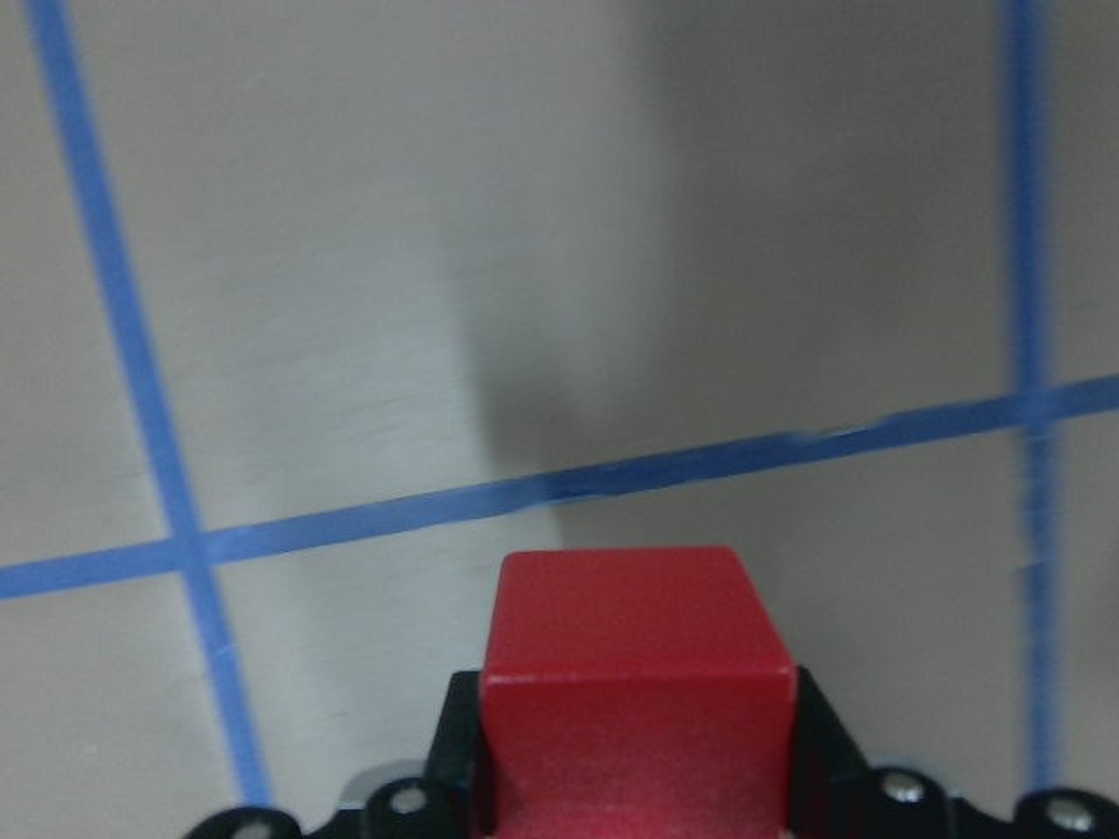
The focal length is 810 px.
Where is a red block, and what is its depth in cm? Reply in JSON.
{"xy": [639, 677], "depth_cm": 13.5}
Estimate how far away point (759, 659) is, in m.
0.136
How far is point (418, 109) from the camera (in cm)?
23.4
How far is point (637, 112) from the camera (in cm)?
23.4
